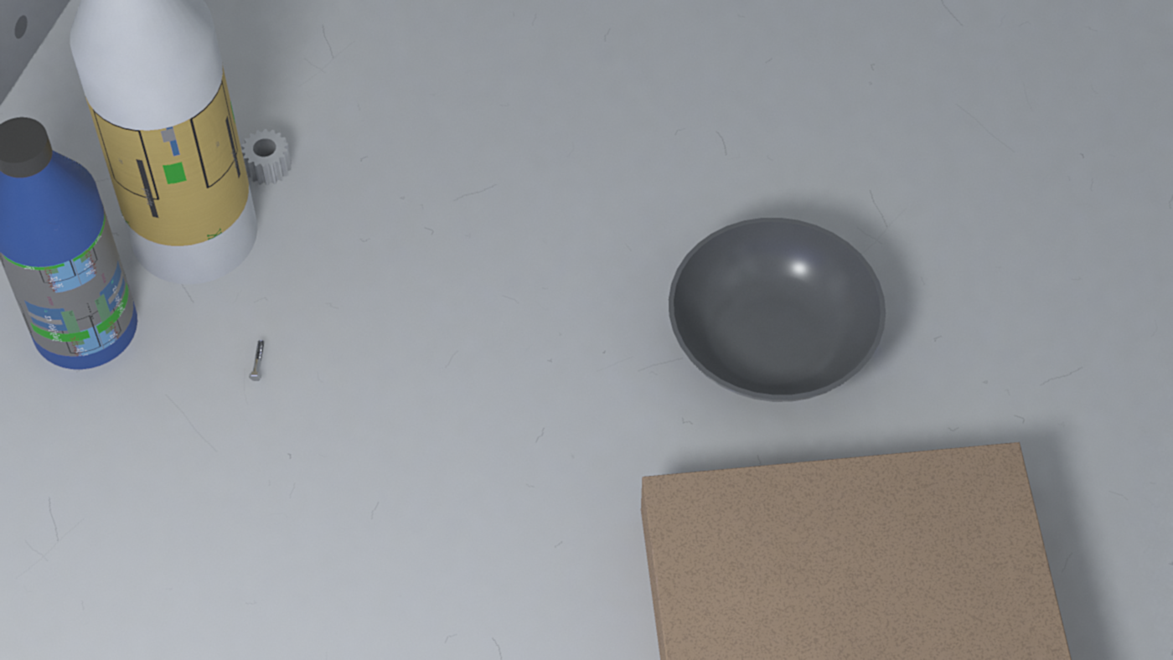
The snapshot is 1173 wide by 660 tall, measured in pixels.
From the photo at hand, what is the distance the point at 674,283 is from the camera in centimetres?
127.5

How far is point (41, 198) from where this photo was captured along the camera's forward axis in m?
1.166

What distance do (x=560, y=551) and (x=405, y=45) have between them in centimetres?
37.3

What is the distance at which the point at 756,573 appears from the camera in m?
1.169

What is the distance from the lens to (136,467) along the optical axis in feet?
4.101

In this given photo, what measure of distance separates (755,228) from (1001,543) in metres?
0.244

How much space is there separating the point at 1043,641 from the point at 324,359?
1.437 feet

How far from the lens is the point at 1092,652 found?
118.9 cm

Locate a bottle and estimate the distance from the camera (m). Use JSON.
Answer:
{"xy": [60, 252], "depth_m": 1.188}

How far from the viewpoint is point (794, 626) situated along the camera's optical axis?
1153mm

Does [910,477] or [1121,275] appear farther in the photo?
[1121,275]

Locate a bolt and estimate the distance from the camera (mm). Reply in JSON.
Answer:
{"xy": [257, 362], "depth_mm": 1281}

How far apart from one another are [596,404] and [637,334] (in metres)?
0.053

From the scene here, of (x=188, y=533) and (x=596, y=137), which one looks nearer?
(x=188, y=533)

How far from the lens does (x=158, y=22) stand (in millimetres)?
1144

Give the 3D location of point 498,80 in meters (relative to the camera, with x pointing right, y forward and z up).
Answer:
(-0.055, 1.398, 0.157)

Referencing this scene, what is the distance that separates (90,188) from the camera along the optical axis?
119.3 cm

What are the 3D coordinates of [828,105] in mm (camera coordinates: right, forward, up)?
(151, 1388, 141)
